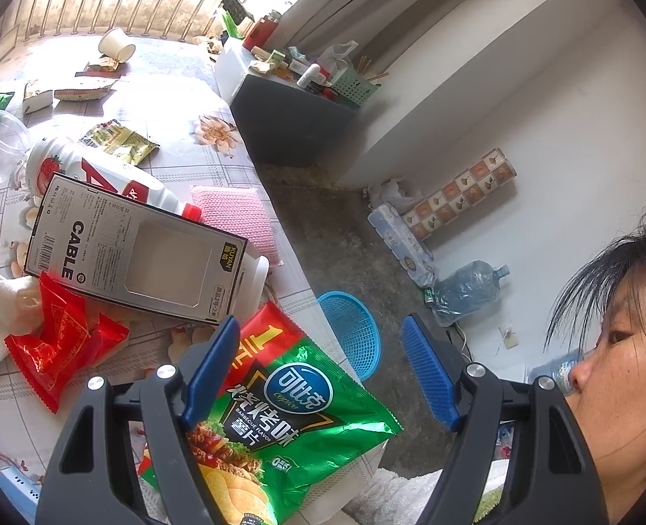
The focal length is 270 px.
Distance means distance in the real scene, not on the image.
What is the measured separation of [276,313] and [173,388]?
0.542 ft

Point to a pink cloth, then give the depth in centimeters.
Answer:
(238,217), 27.0 centimeters

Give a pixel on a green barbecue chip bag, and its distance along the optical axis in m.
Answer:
(273, 425), 0.203 m

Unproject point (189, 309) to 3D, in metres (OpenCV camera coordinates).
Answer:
(-0.109, 0.039, 0.197)

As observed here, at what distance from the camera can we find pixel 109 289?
15.0cm

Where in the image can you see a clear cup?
(0, 144)

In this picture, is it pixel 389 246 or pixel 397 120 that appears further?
pixel 389 246

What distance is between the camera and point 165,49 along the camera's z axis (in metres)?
0.434

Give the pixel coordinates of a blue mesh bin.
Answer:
[355, 330]

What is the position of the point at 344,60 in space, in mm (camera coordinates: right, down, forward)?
(89, -828, 865)

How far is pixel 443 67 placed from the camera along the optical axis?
83.5cm

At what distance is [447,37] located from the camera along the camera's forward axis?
769 millimetres

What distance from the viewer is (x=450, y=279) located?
1.403 m

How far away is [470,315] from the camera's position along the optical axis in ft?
4.942

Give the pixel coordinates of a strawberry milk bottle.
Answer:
(94,174)

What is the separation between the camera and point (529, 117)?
1.030 meters

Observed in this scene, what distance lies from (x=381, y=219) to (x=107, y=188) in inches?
52.53

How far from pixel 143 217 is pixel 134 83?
0.356 metres

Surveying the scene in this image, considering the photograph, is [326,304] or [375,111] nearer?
[326,304]

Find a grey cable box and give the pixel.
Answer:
(133, 249)

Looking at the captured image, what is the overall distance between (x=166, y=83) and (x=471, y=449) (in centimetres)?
58.9

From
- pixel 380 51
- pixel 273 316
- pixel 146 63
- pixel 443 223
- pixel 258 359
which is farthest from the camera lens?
pixel 443 223

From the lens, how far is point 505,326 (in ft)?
4.415
